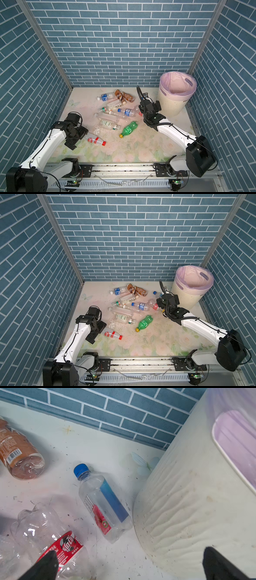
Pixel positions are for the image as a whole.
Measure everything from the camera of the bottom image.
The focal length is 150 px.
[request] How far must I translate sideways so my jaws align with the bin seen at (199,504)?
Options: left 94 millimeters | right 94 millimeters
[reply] right 94 millimeters
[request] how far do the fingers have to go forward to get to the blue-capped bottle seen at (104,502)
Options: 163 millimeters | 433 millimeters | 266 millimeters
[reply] 163 millimeters
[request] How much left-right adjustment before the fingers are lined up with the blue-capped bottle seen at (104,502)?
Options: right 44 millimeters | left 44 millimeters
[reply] left 44 millimeters
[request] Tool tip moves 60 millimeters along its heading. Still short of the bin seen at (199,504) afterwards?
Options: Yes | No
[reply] Yes
